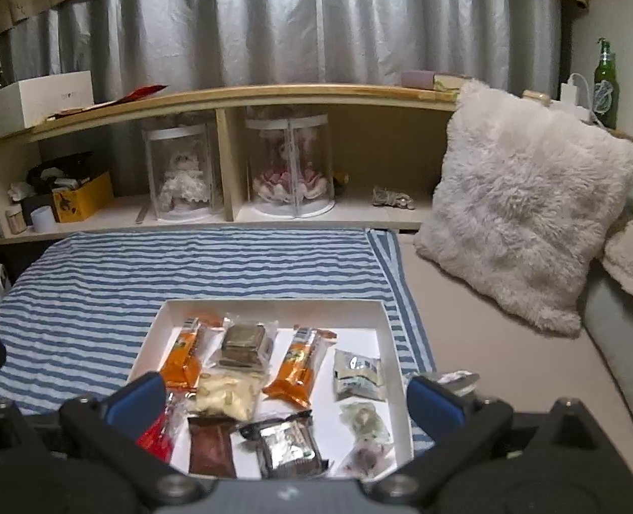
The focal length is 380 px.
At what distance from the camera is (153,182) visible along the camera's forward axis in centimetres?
79.0

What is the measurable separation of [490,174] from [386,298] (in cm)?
27.7

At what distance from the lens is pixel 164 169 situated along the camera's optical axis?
801mm

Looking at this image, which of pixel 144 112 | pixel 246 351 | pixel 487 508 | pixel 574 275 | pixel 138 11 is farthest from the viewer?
pixel 138 11

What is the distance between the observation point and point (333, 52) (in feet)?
3.041

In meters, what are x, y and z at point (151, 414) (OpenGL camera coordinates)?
(-0.055, -0.052, -0.109)

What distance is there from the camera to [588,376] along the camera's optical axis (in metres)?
0.468

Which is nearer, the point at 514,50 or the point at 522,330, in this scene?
the point at 522,330

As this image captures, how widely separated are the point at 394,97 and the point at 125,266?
623 millimetres

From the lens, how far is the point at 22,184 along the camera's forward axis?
820 millimetres

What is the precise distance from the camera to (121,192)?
106.9cm

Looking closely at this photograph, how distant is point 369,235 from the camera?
0.782m

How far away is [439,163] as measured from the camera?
0.999 meters

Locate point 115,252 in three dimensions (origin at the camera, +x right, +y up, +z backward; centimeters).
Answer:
(-42.3, 1.7, -71.2)

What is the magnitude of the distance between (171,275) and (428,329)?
1.492ft

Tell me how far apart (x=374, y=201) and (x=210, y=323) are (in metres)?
0.508

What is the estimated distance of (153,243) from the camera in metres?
0.743

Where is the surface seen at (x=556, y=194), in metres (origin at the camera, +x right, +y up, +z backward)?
(0.386, 0.109, -0.509)

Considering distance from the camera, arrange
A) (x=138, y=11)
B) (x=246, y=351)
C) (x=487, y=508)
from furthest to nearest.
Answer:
(x=138, y=11)
(x=246, y=351)
(x=487, y=508)

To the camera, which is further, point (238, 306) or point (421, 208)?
point (421, 208)

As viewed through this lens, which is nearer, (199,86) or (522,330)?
(522,330)

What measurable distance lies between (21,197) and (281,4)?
897mm

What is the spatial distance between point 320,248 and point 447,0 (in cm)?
80.5
